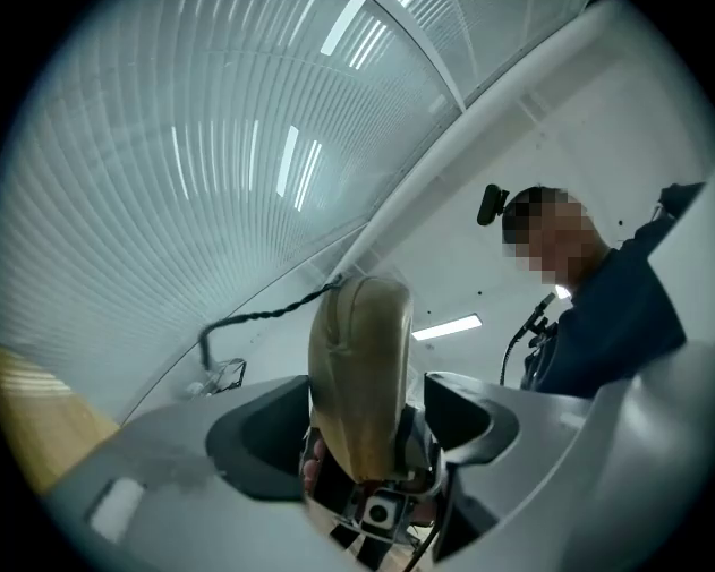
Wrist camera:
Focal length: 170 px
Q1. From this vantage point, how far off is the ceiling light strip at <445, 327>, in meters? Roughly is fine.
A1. 2.30 meters.

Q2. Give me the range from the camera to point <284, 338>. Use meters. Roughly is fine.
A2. 2.79 meters.

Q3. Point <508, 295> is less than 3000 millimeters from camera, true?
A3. Yes.

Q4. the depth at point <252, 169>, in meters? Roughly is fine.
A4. 0.32 meters.

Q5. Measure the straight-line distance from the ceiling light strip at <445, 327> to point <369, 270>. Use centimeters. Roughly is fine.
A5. 175 centimeters.

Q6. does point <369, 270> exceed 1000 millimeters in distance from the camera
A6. Yes.

